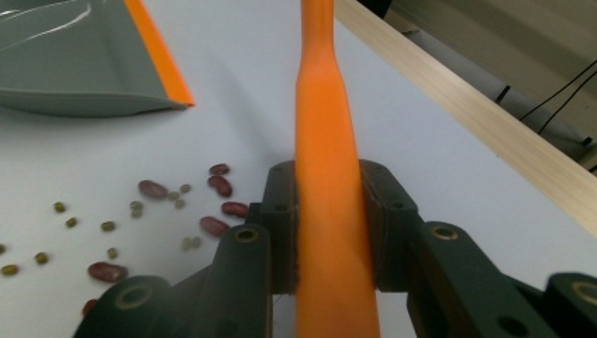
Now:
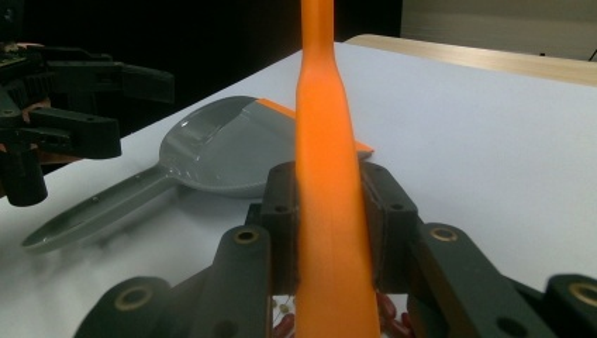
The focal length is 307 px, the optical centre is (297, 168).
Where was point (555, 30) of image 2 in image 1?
[526, 66]
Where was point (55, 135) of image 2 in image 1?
moved
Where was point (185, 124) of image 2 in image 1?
out of view
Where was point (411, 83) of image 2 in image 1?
hidden
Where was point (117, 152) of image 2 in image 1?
moved
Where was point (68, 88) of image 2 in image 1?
out of view
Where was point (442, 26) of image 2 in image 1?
[437, 15]
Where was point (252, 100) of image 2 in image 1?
out of view
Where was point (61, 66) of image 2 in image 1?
moved
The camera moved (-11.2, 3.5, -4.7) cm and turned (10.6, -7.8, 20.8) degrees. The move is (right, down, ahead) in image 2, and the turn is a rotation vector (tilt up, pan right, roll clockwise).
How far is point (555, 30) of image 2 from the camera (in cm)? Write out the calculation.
Match in image 1: (526, 66)
Lens distortion: small
Without the rotation = (526, 66) rotated by (-10.6, 7.8, -20.8) degrees = (533, 34)
Shift in x = 533 - 555 = -22 px
Pixels from centre = 533 - 297 = 236 px
Depth = (focal length * move right - pixels from centre * move ahead) / shift = (307 * (-11.2) - 236 * (-4.7)) / (-22) = (-3438.4 - (-1109.2)) / (-22) = -2329.2 / (-22) = 105.9 cm
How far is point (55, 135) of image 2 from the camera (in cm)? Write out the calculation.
Match in image 1: it moved, so can't triangulate
Depth by eye: about 15.1 cm
